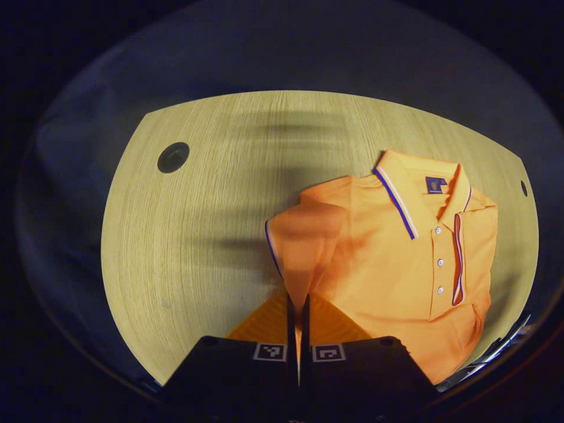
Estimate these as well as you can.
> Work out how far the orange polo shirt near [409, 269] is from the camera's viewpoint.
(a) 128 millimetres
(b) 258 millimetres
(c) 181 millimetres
c
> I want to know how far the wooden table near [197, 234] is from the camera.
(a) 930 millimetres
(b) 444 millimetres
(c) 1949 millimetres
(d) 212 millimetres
d
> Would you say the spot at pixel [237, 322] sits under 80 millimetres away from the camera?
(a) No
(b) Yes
a
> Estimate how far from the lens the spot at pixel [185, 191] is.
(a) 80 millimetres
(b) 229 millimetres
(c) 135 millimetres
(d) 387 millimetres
b
